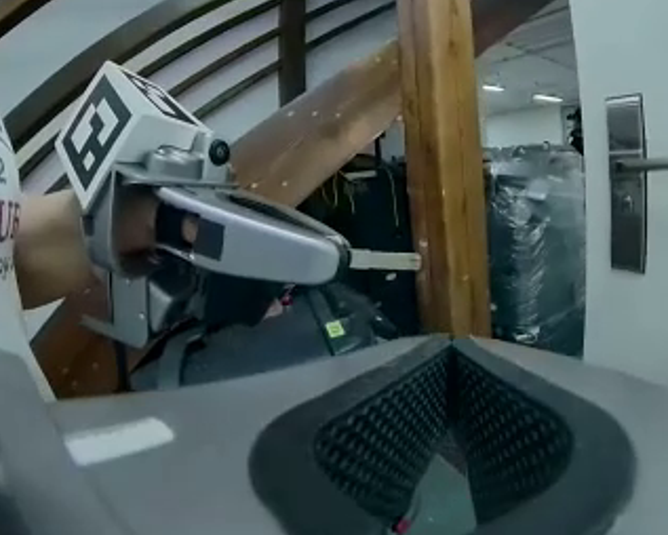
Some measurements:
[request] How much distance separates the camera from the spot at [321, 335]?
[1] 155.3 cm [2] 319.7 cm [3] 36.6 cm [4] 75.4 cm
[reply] 4
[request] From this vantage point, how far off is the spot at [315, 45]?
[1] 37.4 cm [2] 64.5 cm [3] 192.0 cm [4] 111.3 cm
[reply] 3
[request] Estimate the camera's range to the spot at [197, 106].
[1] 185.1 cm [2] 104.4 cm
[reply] 1
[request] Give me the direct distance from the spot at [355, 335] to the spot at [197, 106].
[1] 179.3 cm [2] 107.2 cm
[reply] 1
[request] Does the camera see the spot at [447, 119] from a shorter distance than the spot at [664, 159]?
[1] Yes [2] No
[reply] 2
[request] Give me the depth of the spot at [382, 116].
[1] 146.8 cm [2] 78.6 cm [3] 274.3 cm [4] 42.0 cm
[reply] 2
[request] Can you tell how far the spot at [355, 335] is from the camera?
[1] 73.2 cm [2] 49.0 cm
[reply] 1
